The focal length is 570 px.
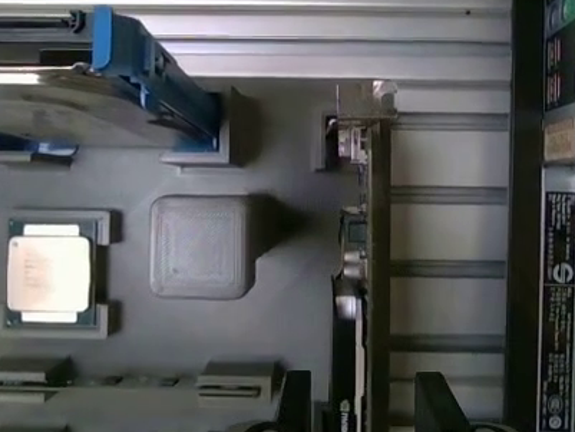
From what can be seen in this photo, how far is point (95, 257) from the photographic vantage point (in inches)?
11.70

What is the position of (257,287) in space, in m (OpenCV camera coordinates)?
(-0.015, 0.037, 0.302)

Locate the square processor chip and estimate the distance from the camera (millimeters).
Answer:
(49, 269), 294 millimeters

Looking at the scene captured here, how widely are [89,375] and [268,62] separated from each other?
191 millimetres

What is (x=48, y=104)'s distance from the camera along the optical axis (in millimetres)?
184

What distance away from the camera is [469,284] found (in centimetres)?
30.0

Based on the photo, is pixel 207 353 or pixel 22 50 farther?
pixel 207 353

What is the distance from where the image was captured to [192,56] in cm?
30.6

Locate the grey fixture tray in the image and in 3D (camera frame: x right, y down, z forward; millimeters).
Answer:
(278,137), at (-4, -42, 299)

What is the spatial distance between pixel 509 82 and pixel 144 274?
220 mm

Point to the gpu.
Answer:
(367, 237)

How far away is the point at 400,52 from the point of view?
0.973ft

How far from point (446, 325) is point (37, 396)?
20.9 cm

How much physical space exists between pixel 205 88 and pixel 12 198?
0.391 ft

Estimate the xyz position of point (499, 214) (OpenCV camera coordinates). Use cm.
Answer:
(11.4, -0.1, 29.6)

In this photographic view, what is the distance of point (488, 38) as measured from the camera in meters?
0.293

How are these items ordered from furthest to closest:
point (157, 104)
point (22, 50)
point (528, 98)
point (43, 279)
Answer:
point (43, 279) > point (528, 98) > point (157, 104) > point (22, 50)

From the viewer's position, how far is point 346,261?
23.2 cm

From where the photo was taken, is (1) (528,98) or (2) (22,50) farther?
(1) (528,98)

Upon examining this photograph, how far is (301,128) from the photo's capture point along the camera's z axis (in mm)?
298
